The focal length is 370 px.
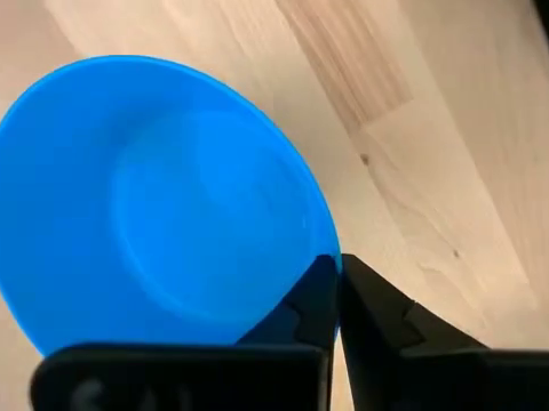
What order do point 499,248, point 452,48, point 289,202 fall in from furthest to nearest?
1. point 499,248
2. point 452,48
3. point 289,202

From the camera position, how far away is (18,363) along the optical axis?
9.29 inches

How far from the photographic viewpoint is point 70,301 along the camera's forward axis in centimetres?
13.9

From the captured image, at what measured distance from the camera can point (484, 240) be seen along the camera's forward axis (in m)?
0.183

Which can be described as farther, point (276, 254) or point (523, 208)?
point (523, 208)

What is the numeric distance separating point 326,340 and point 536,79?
0.546 feet

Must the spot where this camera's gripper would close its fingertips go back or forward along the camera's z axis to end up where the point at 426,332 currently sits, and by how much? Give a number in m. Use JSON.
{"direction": "back", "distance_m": 0.047}

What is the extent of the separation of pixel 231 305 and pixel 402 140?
109 mm

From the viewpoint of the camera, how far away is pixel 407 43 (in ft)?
0.529

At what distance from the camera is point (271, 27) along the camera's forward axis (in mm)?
166

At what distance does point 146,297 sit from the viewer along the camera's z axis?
153 millimetres

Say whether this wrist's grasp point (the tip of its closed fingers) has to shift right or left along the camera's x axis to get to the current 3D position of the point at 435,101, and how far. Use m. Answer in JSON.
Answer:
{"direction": "right", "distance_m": 0.058}

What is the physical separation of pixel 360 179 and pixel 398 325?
0.410 feet

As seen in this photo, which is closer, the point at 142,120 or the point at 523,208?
the point at 142,120

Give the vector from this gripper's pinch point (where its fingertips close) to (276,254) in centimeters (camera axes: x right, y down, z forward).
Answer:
(-1.5, -0.2, 3.2)

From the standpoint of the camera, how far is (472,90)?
0.163 metres

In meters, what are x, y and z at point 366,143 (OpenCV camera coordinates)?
(0.044, -0.030, 0.177)

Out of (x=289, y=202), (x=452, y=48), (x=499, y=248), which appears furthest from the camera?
(x=499, y=248)

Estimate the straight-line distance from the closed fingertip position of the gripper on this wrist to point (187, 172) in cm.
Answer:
6.8

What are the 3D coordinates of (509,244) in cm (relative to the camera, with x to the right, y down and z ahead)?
(12.1, 2.0, 18.2)

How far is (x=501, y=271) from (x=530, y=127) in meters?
0.074

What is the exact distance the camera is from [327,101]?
17.3 cm

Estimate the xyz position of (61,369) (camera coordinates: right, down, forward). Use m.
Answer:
(-0.020, 0.016, 0.036)

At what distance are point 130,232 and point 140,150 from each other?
1.35 inches

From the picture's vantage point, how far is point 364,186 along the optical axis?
183 millimetres

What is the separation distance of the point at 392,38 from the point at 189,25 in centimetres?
9.1

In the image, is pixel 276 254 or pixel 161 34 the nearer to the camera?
pixel 276 254
